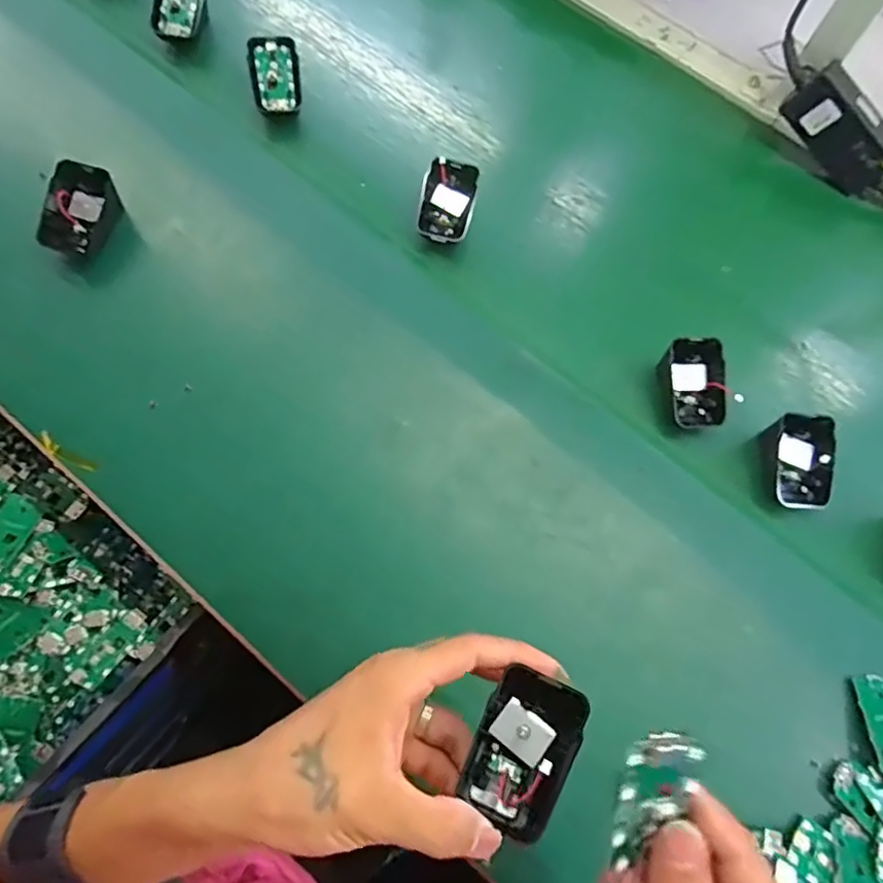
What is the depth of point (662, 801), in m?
0.23
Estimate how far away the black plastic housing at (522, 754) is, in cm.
27.8
